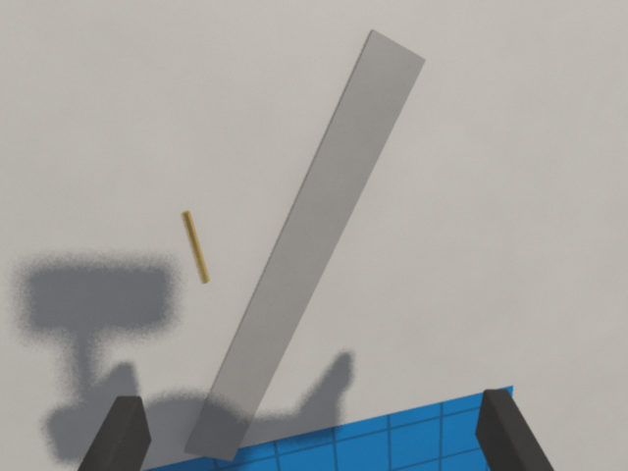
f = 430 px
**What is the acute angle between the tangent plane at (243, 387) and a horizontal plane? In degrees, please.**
0

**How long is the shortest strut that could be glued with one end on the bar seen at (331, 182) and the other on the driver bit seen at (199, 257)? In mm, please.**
22

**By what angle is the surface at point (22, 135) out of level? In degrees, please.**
0

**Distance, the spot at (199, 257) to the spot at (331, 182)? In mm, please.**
70

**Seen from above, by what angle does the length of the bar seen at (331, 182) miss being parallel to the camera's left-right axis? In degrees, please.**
65

